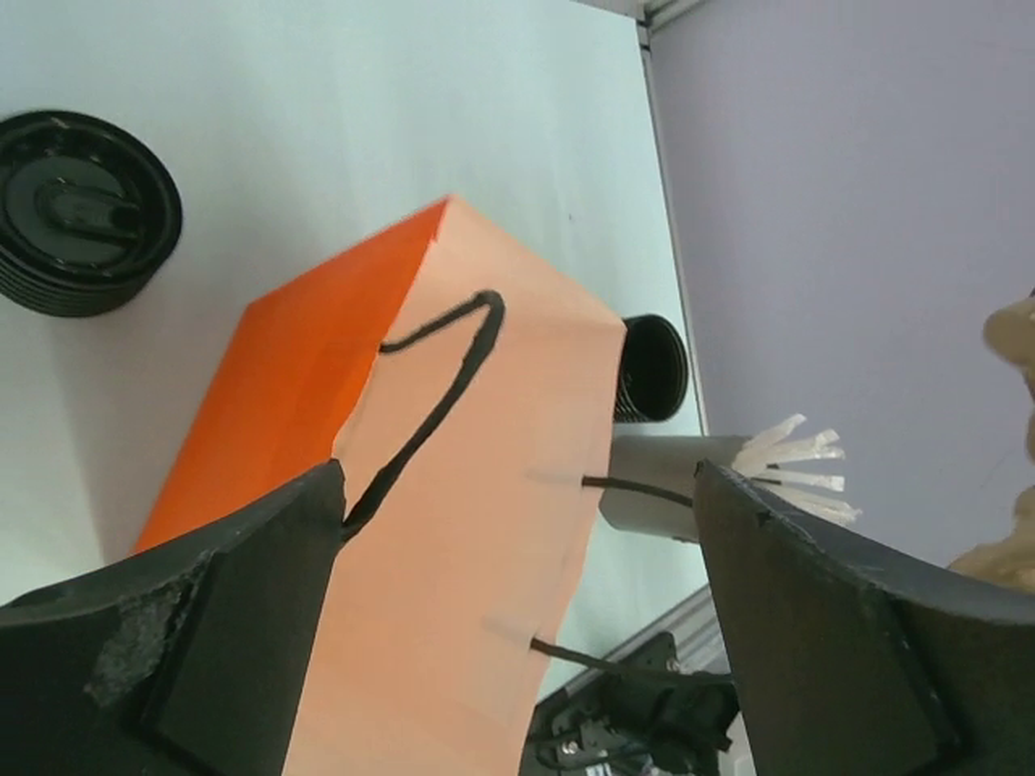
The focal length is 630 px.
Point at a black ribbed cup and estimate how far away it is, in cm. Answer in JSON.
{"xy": [655, 364], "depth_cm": 55.8}
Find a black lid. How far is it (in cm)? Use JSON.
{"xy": [91, 214], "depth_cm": 32.9}
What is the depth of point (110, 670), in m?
0.06
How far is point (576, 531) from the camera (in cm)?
30.8
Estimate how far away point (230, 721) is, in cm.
9.1
